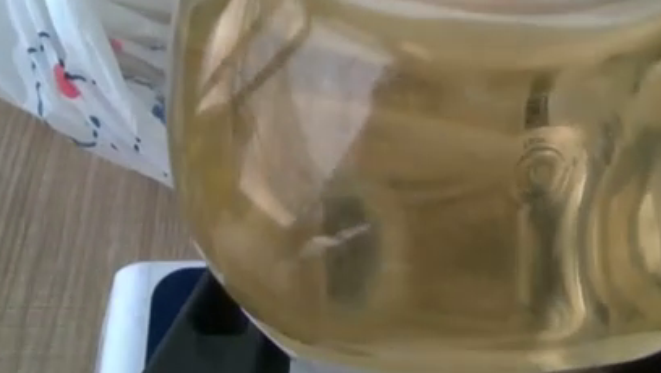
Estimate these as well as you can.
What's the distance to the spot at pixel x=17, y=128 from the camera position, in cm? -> Roughly 26.4 cm.
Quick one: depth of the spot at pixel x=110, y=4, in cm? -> Roughly 30.8 cm.
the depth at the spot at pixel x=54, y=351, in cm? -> Roughly 21.9 cm.
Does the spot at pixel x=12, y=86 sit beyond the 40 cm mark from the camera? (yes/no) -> No.
